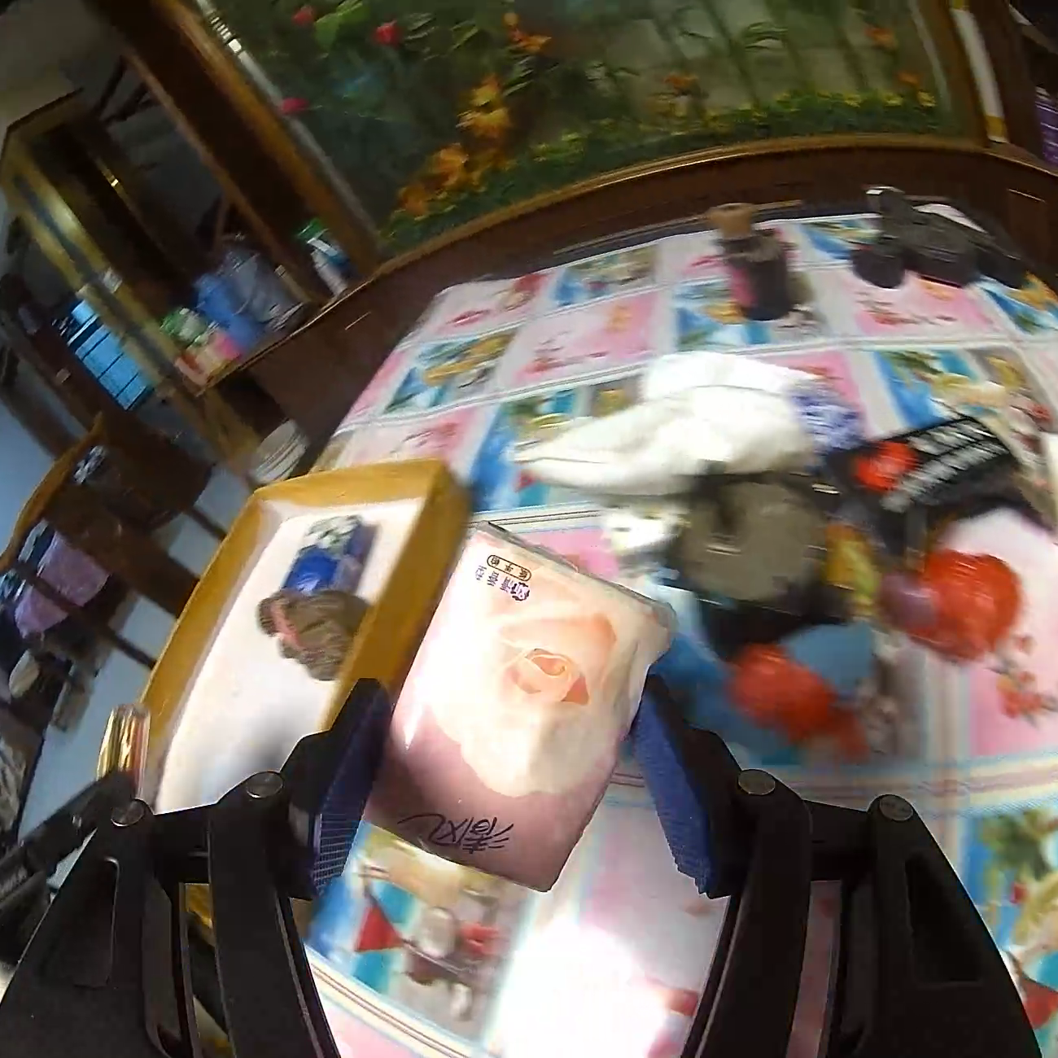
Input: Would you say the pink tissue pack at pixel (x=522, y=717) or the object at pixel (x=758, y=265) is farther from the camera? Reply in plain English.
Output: The object at pixel (x=758, y=265).
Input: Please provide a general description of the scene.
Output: A black gripper is positioned over a table covered with a colourful patterned cloth, with a pink packet bearing a rose design between its jaws. A shallow yellow-rimmed box holding a few items is on the left, while white fabric, red objects and other assorted items lie on the right. Behind the table is a large panel showing flowers and greenery, and a wooden chair is visible on the left.
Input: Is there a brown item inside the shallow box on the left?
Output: Yes, there is a brown item inside the box.
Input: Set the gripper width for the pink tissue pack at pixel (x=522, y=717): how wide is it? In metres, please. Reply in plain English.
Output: Close to 0.047 m.
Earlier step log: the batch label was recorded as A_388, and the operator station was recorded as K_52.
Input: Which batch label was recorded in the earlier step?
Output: The recorded batch label was A_388.
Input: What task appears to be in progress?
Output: The gripper appears to be moving assorted items between the tabletop and the shallow box.
